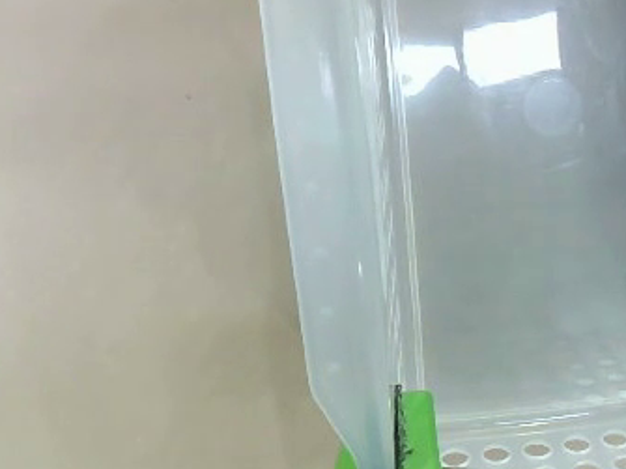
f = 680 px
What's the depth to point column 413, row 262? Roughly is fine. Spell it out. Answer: Nineteen centimetres
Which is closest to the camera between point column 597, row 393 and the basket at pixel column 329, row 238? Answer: The basket at pixel column 329, row 238
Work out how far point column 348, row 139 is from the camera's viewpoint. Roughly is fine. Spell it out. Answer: Nine centimetres
